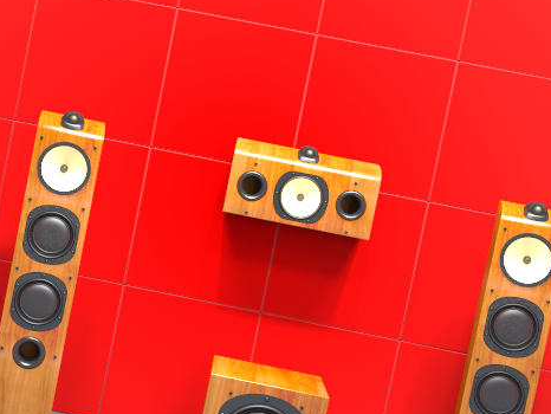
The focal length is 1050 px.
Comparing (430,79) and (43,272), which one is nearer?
(43,272)

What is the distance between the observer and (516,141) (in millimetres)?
3748

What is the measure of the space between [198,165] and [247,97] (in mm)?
295

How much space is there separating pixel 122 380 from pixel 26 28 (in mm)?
1301

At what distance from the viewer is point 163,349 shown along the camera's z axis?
3.72 m

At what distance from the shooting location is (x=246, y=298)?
3730mm

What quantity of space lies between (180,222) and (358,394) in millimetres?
878

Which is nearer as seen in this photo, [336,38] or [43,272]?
[43,272]

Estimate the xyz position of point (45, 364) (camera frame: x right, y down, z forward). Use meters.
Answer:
(-0.71, 0.49, 3.17)

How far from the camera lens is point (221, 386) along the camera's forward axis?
3.12m

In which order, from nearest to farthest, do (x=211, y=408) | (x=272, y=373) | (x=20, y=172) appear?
(x=211, y=408) < (x=272, y=373) < (x=20, y=172)

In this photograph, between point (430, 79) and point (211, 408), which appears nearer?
point (211, 408)

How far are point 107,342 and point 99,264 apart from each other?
28 cm

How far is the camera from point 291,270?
3.73 meters

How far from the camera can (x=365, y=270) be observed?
12.3ft

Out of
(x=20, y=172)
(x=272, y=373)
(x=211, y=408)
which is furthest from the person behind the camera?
(x=20, y=172)

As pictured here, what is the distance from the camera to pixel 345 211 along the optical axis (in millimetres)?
3734

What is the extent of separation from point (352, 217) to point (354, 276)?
0.32 metres

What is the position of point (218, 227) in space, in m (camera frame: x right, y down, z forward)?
(-0.20, 0.07, 3.72)

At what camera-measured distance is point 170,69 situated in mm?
3708

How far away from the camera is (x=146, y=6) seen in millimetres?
3702

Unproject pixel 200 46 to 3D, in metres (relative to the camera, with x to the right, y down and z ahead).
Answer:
(-0.27, -0.57, 3.71)

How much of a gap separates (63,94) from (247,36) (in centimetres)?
69
